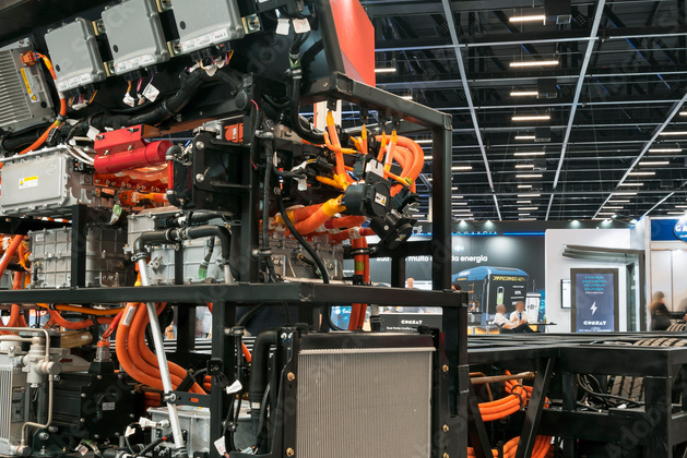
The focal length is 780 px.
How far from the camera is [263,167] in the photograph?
2342mm

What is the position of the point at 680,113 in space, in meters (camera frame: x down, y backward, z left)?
(-2.78, -18.70, -8.14)

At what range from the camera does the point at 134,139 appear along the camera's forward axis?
113 inches

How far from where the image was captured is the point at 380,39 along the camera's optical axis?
46.7ft

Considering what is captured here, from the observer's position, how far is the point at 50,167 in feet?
9.79

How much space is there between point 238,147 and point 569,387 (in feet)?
6.21

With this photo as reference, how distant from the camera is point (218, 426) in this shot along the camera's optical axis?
7.08 ft

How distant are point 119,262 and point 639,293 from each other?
15325 millimetres

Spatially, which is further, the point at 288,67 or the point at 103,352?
the point at 103,352

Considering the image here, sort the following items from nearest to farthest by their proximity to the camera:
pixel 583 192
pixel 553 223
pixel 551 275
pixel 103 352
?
1. pixel 103 352
2. pixel 551 275
3. pixel 553 223
4. pixel 583 192

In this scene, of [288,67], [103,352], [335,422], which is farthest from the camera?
[103,352]

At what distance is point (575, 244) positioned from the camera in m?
16.9

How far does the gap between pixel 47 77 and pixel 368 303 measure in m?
1.81

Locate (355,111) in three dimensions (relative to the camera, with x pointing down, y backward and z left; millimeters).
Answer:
(-2780, -18536, -291)

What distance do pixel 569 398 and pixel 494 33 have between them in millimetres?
12185

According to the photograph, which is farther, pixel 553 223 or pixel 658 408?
pixel 553 223

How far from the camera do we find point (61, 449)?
9.47ft

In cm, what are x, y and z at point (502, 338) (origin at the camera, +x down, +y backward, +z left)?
(66, -463, -96)

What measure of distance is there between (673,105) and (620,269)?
460 centimetres

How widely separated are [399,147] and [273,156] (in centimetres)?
80

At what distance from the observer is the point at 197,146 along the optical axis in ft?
7.09

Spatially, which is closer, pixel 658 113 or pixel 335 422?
pixel 335 422

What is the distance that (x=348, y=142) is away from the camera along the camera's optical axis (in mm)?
2932
